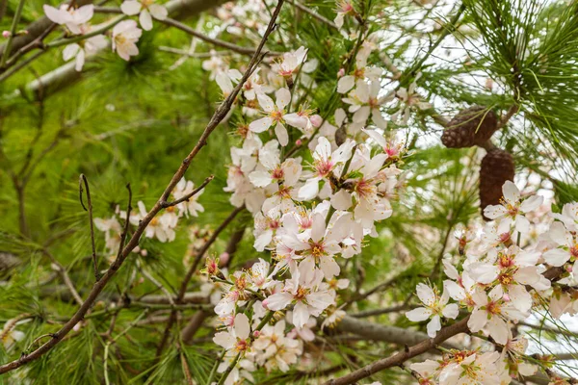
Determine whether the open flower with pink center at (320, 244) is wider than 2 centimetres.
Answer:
yep
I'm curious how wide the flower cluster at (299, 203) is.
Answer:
Something like 11.2 centimetres.
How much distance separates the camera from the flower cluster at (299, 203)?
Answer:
Maybe 58.5 centimetres.
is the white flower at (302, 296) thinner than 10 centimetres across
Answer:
yep
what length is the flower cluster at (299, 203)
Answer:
About 21.7 centimetres.
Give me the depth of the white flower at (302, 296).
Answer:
53.2 centimetres, roughly.
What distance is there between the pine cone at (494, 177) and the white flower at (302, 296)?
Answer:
Roughly 20.5 centimetres.
